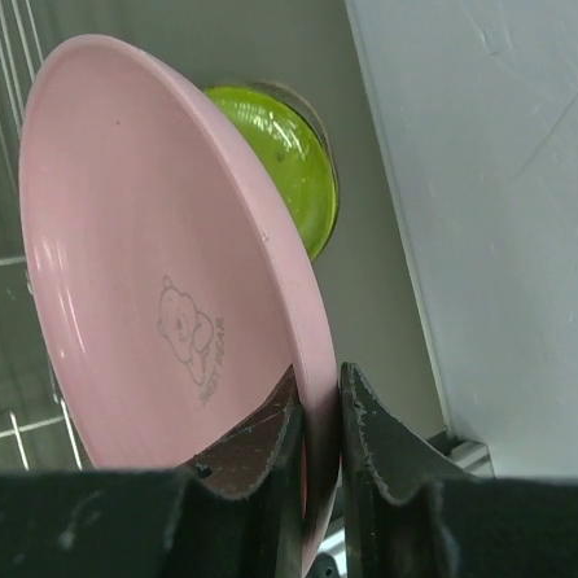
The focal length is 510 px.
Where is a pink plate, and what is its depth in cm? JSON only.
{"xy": [175, 288], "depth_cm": 19.5}
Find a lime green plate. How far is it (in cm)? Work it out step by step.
Position in the image: (284, 141)
Edge pixels: (245, 87), (332, 225)
Size in the image = √((332 - 245)² + (225 - 87)²) = 163 px
Actual size ≈ 12.8 cm
Distance = focal length × actual size / size in the image = 510 × 12.8 / 163 = 40.0 cm
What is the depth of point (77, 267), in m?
0.23
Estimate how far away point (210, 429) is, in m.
0.20
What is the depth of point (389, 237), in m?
0.52
